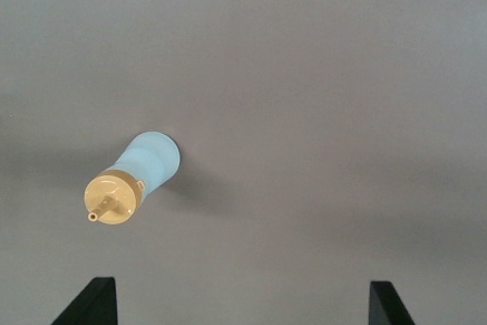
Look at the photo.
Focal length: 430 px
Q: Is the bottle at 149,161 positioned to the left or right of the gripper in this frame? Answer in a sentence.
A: To reach the bottle at 149,161, the hand has to go left.
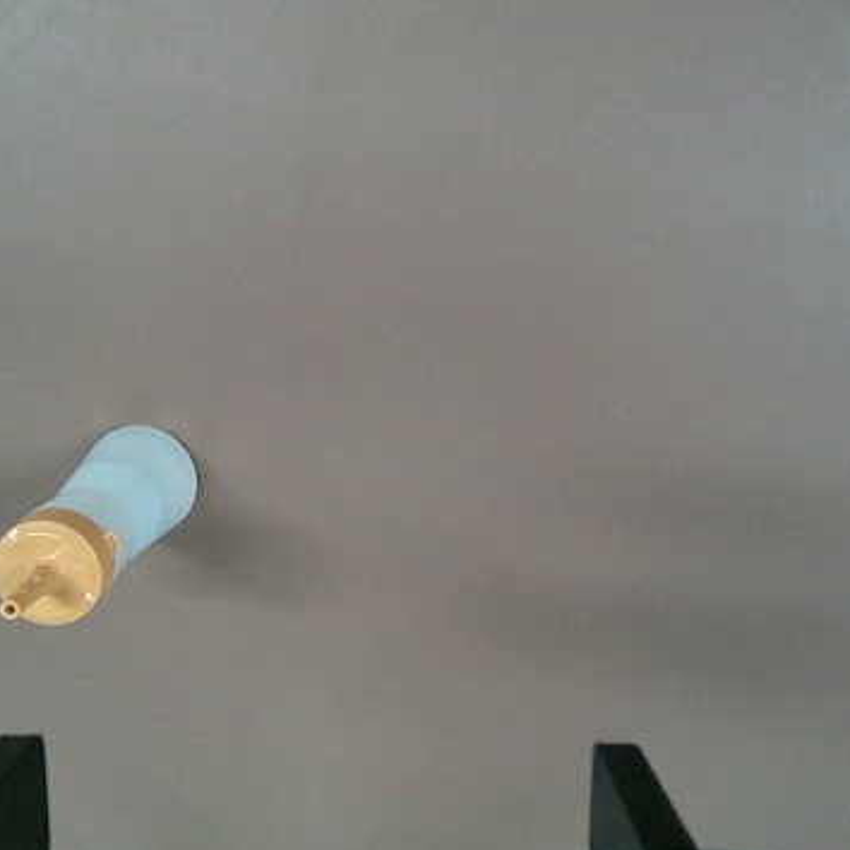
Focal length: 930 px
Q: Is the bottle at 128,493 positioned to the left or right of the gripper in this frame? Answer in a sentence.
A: To reach the bottle at 128,493, the hand has to go left.
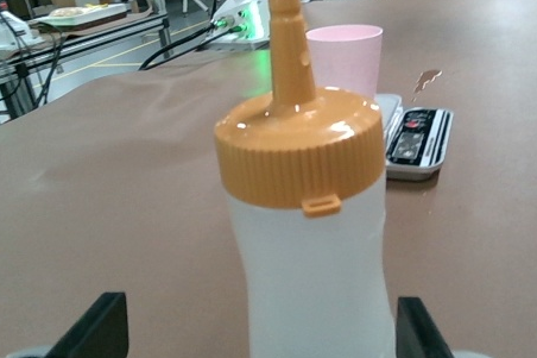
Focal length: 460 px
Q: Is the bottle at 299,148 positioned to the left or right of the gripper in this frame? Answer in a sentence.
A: To reach the bottle at 299,148, the hand has to go right.
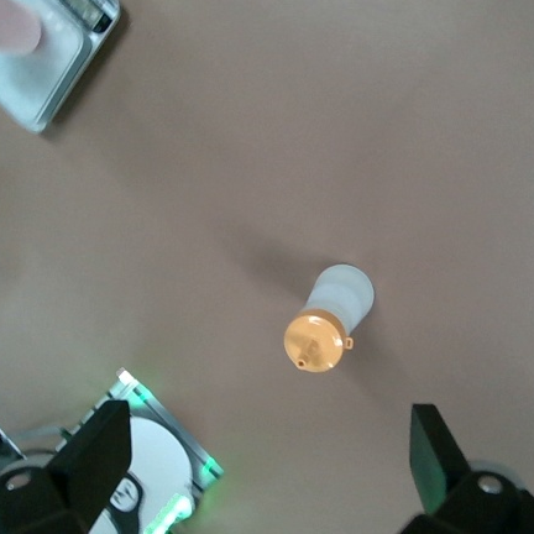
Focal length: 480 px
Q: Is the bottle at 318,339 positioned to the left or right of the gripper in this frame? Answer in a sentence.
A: To reach the bottle at 318,339, the hand has to go right.
